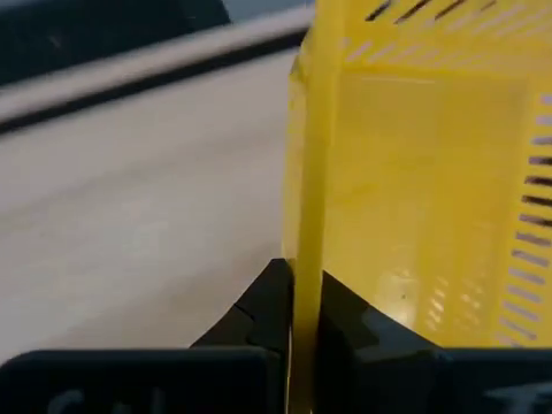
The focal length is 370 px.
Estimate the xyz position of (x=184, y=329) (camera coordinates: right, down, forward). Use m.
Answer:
(-0.059, 0.079, 0.236)

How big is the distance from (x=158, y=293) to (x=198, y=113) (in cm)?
12.5

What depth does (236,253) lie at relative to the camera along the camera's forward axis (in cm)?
25.2

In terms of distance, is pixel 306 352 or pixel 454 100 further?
pixel 454 100

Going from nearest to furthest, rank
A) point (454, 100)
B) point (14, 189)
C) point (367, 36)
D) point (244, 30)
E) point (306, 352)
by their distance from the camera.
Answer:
point (306, 352)
point (367, 36)
point (454, 100)
point (14, 189)
point (244, 30)

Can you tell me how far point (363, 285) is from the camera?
6.61 inches

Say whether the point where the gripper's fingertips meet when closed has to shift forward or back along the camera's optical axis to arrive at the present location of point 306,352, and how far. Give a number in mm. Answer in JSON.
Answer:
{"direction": "back", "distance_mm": 37}

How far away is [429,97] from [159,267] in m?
0.180

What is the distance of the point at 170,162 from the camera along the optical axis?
9.74 inches

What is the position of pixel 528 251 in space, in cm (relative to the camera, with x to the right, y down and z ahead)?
(11.6, 2.0, 17.6)

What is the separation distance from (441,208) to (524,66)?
7.1 cm

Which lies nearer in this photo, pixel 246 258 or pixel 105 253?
pixel 105 253

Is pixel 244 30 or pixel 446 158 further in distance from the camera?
pixel 244 30

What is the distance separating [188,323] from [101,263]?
0.218ft

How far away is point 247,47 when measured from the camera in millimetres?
288

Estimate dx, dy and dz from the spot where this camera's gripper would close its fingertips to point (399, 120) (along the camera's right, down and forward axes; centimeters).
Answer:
(4.9, -5.7, 5.2)

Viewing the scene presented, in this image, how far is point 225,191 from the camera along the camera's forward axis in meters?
0.256

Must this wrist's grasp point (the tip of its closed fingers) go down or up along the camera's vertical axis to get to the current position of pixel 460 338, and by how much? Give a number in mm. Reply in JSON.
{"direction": "down", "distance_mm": 43}

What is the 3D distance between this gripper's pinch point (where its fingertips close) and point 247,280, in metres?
0.148

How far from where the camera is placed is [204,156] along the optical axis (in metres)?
0.255

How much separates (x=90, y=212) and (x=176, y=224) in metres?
0.054

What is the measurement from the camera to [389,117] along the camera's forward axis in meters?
0.160

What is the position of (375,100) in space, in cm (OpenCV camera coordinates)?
(4.1, -4.4, 15.8)

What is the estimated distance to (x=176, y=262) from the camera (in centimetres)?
24.0

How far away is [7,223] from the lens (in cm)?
21.2

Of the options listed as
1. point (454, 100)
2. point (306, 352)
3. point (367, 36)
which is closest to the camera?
point (306, 352)

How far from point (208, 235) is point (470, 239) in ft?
0.504
